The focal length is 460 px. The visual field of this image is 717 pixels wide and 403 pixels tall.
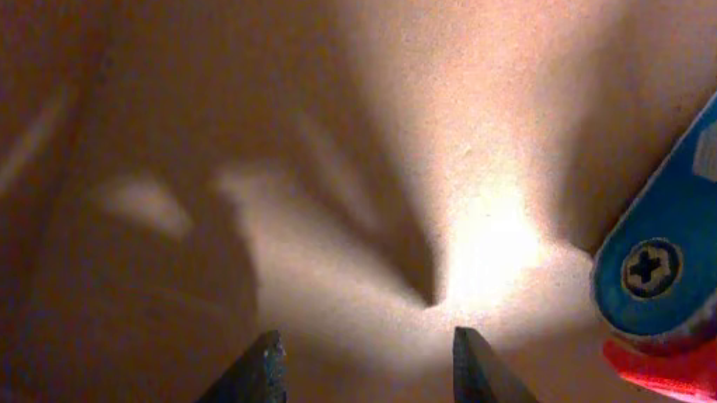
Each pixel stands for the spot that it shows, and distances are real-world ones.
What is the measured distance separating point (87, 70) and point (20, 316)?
0.060 metres

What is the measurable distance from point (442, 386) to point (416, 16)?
0.283ft

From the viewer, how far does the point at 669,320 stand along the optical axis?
78mm

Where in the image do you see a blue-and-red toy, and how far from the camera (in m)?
(714, 266), 0.075 m

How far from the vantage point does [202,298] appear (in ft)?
0.319

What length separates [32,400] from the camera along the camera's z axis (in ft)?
0.364

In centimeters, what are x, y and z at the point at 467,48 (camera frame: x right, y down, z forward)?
(2.0, -2.8, 8.3)

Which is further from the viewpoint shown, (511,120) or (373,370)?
(373,370)

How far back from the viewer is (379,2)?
3.13 inches

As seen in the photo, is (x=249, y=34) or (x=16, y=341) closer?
(x=249, y=34)

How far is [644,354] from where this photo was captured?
82 millimetres

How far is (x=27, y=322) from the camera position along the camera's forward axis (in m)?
0.102

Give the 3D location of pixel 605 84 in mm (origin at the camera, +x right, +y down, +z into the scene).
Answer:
(48, -23, 87)

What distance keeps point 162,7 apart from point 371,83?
0.039 m

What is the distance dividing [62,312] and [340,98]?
0.077m

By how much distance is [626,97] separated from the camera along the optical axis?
8.8cm

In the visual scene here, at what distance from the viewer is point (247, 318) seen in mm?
101
